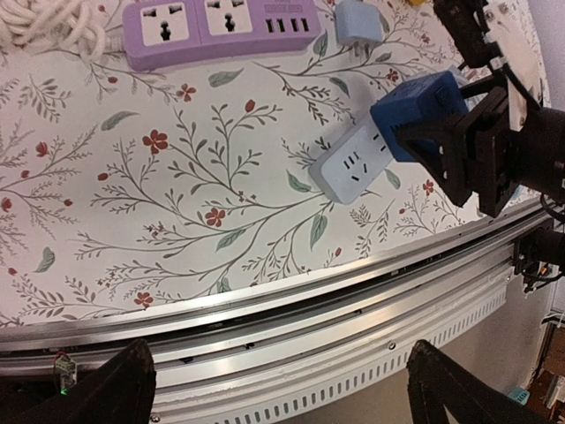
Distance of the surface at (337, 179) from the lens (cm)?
24.4 centimetres
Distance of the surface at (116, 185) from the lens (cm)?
21.1 centimetres
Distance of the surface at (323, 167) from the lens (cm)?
23.9 centimetres
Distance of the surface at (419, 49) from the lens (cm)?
29.9 centimetres
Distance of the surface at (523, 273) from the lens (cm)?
43.0 centimetres
